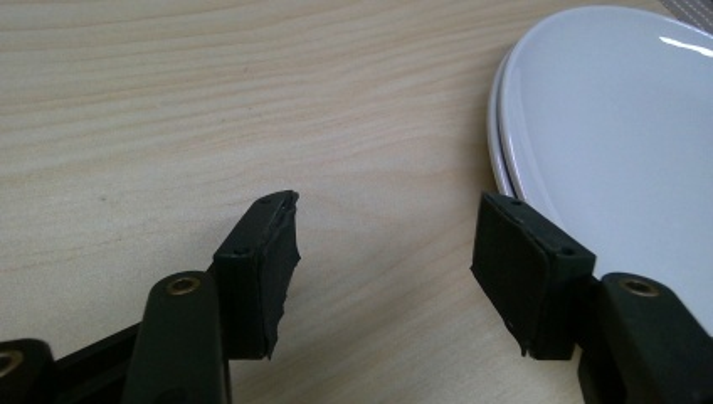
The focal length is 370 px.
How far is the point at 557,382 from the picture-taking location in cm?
11.9

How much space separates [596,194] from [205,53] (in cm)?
17.4

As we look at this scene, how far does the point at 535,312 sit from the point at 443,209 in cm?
7.4

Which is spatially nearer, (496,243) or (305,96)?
(496,243)

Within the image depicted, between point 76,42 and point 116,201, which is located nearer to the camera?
point 116,201

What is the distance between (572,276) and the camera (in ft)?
0.206

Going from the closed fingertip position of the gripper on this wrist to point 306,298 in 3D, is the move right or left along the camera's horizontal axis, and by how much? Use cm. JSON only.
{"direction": "left", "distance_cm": 2.5}

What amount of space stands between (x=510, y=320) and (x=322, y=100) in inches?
4.31

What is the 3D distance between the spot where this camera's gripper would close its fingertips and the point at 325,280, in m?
0.027

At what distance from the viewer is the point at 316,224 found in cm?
12.5

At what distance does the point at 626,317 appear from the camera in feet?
0.171

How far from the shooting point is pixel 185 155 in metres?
0.125

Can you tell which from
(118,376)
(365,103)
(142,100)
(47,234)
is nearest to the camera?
(118,376)

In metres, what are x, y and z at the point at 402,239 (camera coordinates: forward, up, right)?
(0.130, -0.013, 0.016)

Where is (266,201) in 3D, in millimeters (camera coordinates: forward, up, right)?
(89, 0, -22)

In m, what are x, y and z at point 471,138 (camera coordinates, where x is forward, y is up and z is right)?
(0.159, 0.028, 0.050)

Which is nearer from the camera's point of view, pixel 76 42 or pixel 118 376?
pixel 118 376

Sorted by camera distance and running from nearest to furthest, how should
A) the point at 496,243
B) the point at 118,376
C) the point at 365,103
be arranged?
the point at 118,376 < the point at 496,243 < the point at 365,103

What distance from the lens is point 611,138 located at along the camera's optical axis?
0.175m

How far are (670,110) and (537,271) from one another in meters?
0.197

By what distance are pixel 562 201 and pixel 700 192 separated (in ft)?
0.280

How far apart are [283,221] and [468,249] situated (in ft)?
0.253

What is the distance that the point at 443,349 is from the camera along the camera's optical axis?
0.116m

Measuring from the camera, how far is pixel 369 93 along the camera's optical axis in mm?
157

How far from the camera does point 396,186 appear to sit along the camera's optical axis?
0.139 meters

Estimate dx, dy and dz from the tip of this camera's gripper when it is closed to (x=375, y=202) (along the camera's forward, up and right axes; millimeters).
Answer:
(20, 7, -3)

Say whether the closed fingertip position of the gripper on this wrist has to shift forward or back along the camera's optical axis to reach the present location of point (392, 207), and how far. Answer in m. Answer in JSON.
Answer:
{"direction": "forward", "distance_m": 0.021}
